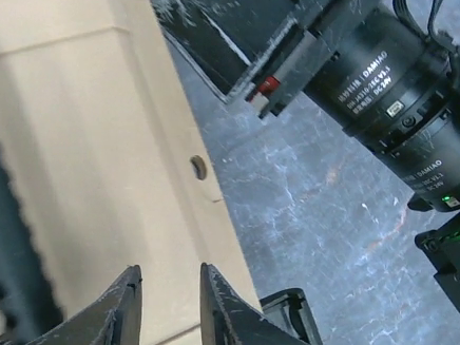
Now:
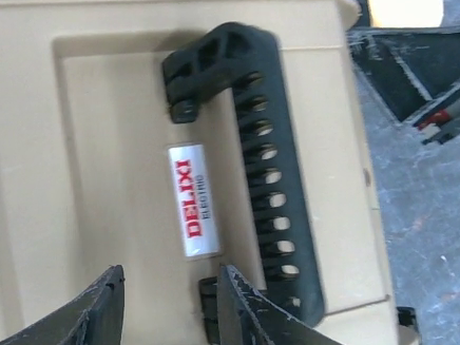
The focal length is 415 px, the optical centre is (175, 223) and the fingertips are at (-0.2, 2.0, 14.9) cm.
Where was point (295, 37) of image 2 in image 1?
[52, 26]
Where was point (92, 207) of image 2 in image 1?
out of view
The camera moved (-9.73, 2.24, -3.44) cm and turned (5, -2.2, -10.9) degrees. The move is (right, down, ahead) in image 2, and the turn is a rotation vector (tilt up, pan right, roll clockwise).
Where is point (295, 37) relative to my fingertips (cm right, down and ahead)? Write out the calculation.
Same point in image 1: (52, 26)
Lens distortion: small
With the camera's turn undone = (52, 26) rotated by (-5, 2.2, 10.9) degrees = (107, 53)
Disparity in x = 107 - 295 = -188 px
Pixels from centre = 107 - 175 = -68 px
Depth = (focal length × move right - pixels from centre × move ahead) / disparity = (415 × (-9.73) - (-68) × (-3.44)) / (-188) = (-4037.95 - 233.92) / (-188) = -4271.87 / (-188) = 22.7 cm
Right of the camera ≈ 6.7 cm
Down from the camera ≈ -10.3 cm
From the fingertips = (right, down, depth) - fingertips = (6.7, -10.3, 22.7) - (-0.2, 2.0, 14.9) = (6.9, -12.3, 7.8) cm
Between the fingers? no
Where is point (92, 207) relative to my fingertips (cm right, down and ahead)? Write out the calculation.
Same point in image 1: out of view, so can't triangulate
Depth ≈ 20.4 cm
Right of the camera = (x - centre x) × depth / focal length = (92 - 175) × 20.4 / 415 = -4.1 cm
Down from the camera = (y - centre y) × depth / focal length = (207 - 223) × 20.4 / 415 = -0.8 cm
From the fingertips = (right, down, depth) - fingertips = (-4.1, -0.8, 20.4) - (-0.2, 2.0, 14.9) = (-3.9, -2.8, 5.5) cm
Between the fingers? no
